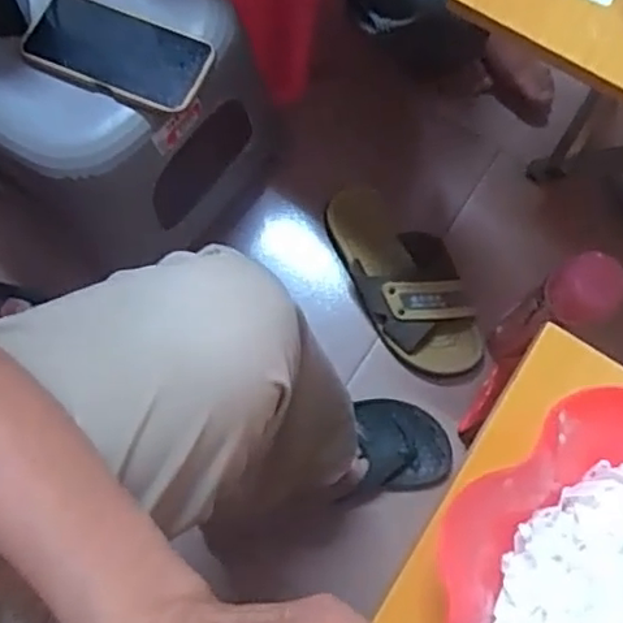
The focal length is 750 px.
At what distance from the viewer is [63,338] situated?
424 millimetres

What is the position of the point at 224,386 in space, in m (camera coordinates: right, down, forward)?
(-0.046, 0.039, 0.403)

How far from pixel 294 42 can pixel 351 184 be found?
0.805ft

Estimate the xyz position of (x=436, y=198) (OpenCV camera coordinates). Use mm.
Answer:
(166, -152, 989)

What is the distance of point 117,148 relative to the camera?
67.0 cm

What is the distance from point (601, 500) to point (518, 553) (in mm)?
49

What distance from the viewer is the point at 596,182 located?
0.94m

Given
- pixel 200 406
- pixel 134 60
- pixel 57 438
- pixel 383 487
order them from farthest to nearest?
1. pixel 383 487
2. pixel 134 60
3. pixel 200 406
4. pixel 57 438

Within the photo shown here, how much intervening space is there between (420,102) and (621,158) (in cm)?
29.0

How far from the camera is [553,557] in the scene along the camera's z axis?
0.36 m

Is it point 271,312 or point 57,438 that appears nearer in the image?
point 57,438

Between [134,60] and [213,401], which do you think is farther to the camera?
[134,60]

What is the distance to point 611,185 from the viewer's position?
93.7cm

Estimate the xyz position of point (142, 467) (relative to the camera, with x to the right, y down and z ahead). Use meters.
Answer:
(-0.088, 0.081, 0.398)

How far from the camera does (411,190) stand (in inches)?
39.31

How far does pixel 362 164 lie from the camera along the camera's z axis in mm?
1007

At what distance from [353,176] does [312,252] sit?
5.52 inches

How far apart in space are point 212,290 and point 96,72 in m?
0.34

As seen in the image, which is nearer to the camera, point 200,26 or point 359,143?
point 200,26

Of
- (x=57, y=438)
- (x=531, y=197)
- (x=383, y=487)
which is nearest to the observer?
(x=57, y=438)

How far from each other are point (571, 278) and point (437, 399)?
282 millimetres

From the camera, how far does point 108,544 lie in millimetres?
340

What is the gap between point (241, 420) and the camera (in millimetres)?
414
